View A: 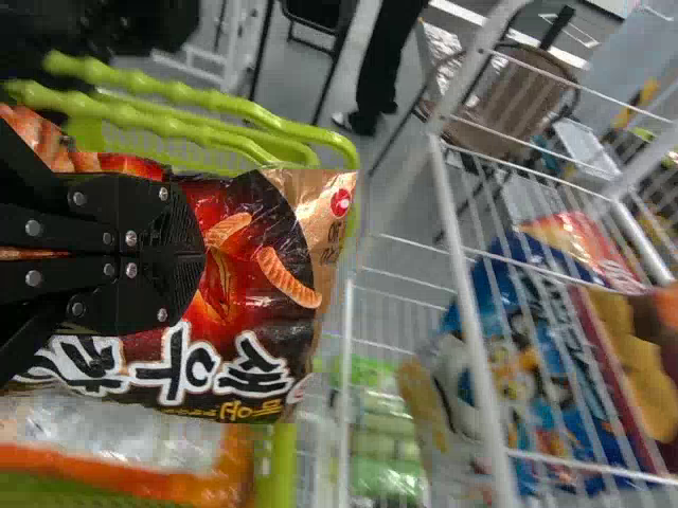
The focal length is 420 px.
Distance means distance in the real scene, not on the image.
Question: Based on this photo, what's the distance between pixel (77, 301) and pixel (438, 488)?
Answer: approximately 0.483 metres

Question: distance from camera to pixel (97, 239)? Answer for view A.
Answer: approximately 0.113 metres

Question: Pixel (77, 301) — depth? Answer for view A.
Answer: approximately 0.110 metres

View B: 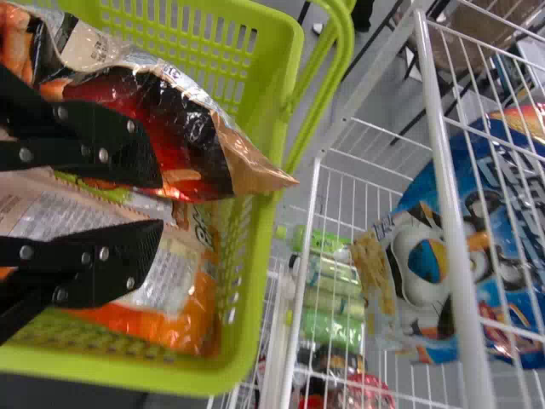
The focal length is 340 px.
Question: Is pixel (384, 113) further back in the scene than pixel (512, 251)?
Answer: yes

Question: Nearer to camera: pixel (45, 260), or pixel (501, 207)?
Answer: pixel (45, 260)

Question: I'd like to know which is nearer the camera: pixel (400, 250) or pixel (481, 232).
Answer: pixel (481, 232)

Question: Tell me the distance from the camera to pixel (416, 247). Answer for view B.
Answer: approximately 0.408 metres

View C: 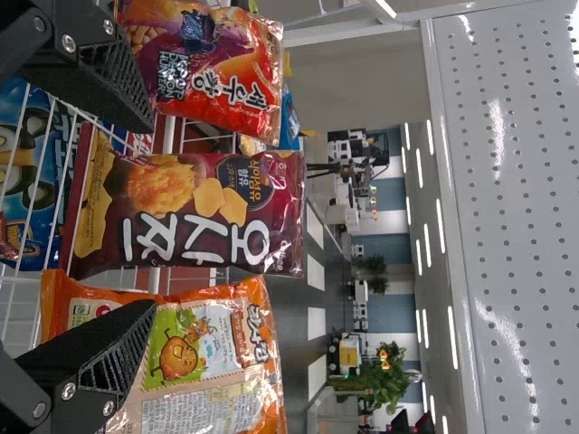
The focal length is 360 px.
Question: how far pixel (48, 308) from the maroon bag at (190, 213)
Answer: approximately 0.141 metres

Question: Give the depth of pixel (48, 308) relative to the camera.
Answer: approximately 0.287 metres

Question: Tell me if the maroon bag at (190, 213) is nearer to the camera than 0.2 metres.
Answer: no

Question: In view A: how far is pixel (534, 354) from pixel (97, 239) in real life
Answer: approximately 0.413 metres

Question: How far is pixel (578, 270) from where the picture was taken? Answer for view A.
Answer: approximately 0.415 metres

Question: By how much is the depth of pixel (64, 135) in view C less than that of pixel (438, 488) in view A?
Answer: 0.078 metres

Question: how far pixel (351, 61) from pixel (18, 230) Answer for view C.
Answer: approximately 1.881 metres

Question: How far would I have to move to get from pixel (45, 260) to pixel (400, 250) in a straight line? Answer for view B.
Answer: approximately 0.393 metres

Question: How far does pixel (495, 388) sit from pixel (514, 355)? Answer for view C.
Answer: approximately 0.035 metres

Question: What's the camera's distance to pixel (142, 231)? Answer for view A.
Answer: approximately 0.134 metres

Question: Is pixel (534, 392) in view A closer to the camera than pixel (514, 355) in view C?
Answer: no

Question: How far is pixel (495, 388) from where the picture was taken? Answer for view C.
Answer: approximately 0.327 metres

